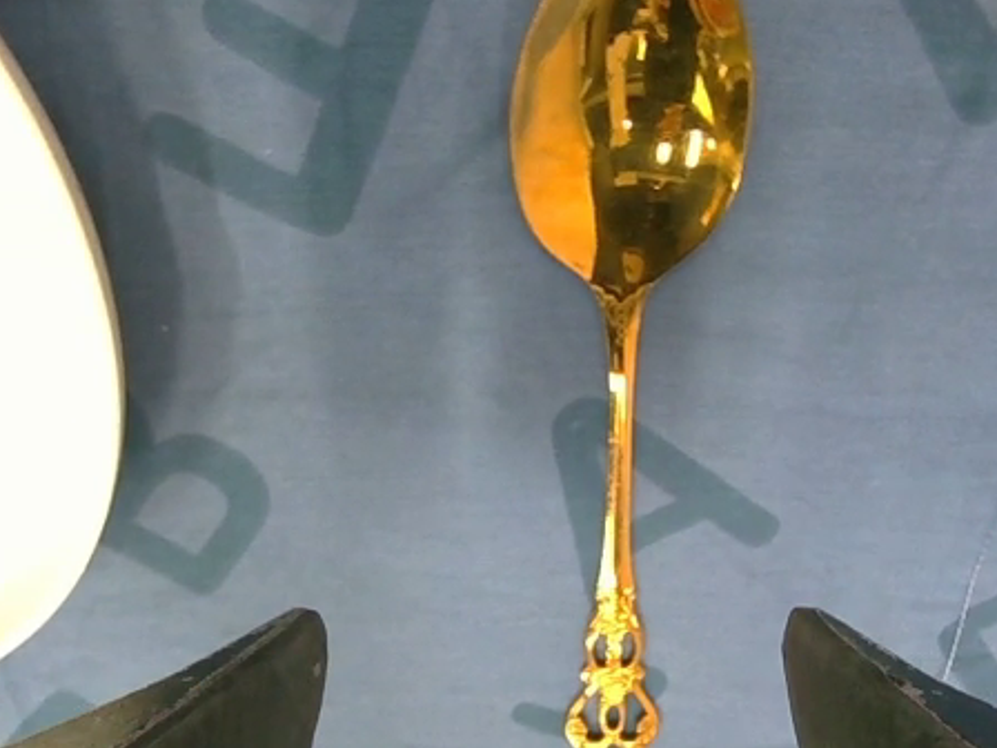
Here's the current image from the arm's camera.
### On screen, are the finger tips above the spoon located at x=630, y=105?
No.

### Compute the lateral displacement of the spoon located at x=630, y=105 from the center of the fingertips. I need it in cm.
Right: 1.3 centimetres.

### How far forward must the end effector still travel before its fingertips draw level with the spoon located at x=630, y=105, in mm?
59 millimetres.

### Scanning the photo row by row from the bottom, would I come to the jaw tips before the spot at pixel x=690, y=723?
No.

